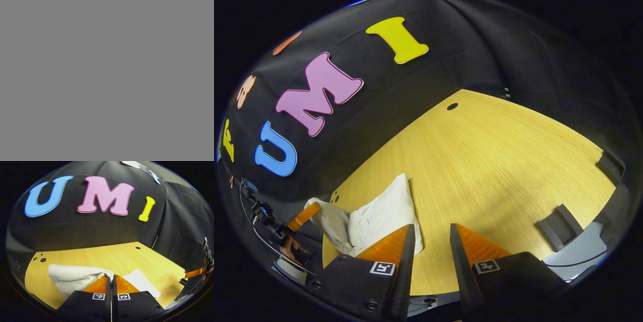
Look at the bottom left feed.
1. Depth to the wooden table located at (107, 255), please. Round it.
Estimated at 51 centimeters.
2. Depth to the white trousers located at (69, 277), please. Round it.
Estimated at 15 centimeters.
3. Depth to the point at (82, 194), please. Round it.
Estimated at 29 centimeters.
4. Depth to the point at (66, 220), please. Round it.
Estimated at 35 centimeters.
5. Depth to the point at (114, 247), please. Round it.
Estimated at 62 centimeters.
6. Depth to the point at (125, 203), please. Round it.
Estimated at 39 centimeters.
